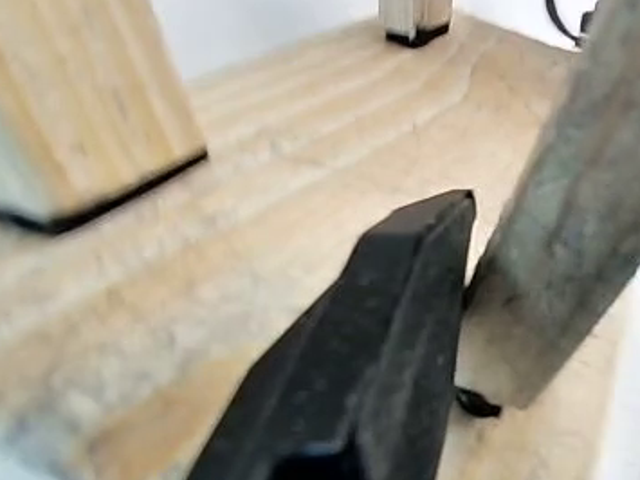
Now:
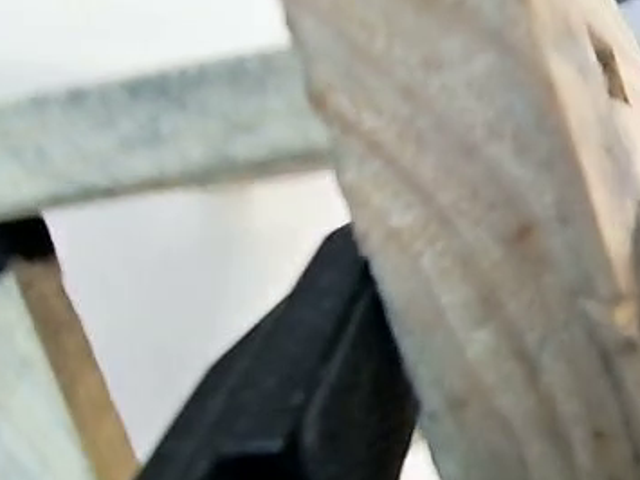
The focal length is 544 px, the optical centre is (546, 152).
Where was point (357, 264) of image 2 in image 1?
on the gripper
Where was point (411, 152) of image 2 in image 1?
moved
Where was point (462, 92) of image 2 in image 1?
moved
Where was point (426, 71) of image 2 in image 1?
moved
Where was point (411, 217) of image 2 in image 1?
moved
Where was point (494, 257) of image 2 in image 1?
moved
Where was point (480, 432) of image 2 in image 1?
moved
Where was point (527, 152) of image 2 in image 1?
moved
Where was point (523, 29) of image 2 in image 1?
moved
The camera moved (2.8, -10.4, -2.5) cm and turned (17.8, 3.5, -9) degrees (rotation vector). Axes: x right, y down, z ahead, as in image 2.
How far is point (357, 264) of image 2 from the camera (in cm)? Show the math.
In image 1: it moves with the camera, so can't triangulate
Depth by eye ≈ 6.9 cm
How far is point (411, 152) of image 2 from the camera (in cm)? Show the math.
In image 1: it moved, so can't triangulate
Depth by eye ≈ 6.2 cm
